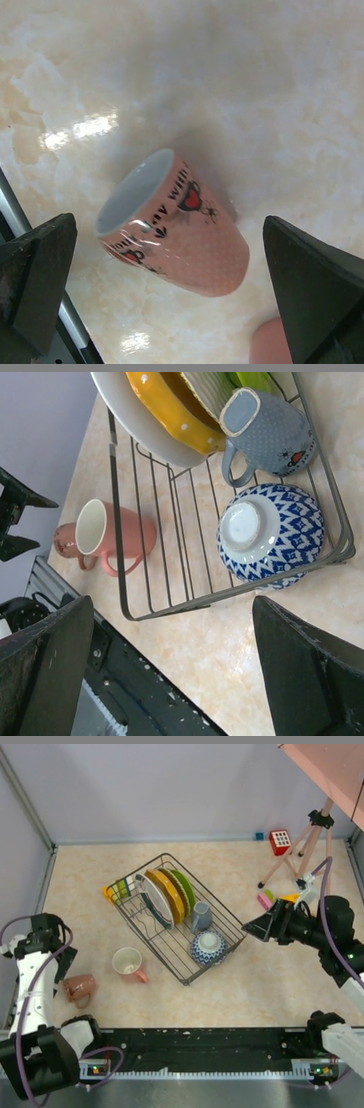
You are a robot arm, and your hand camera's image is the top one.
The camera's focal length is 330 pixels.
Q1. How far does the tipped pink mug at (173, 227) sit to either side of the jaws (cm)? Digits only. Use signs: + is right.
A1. 0.4

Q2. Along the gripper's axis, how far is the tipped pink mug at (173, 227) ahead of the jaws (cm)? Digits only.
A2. 1.1

